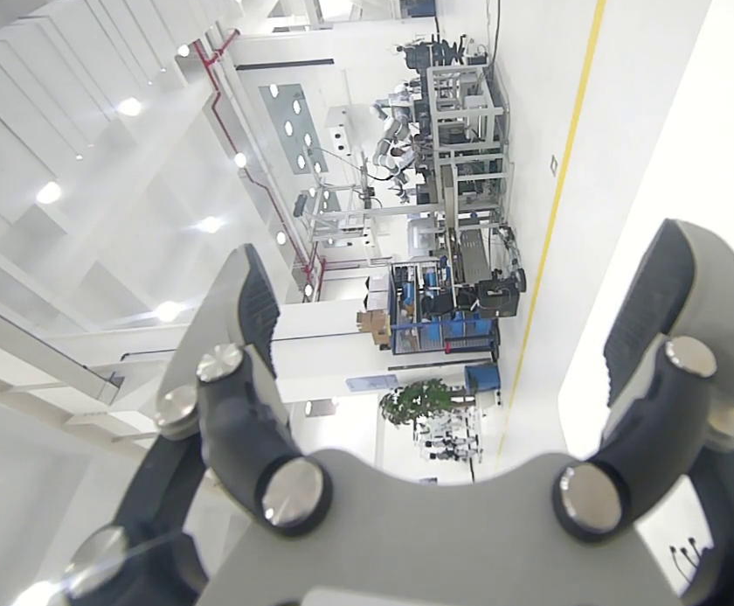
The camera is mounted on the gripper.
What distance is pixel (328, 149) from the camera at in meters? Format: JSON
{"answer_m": 6.63}
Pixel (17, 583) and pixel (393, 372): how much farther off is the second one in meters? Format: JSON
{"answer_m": 1.42}
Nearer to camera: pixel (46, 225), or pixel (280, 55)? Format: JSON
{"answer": "pixel (46, 225)"}
